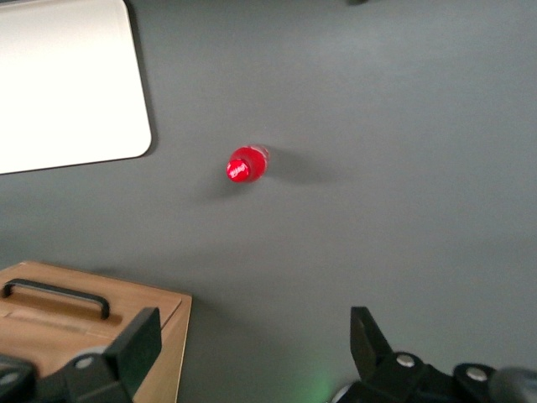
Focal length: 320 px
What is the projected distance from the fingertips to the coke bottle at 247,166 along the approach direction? 22.8 cm
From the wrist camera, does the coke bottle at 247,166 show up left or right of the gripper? left
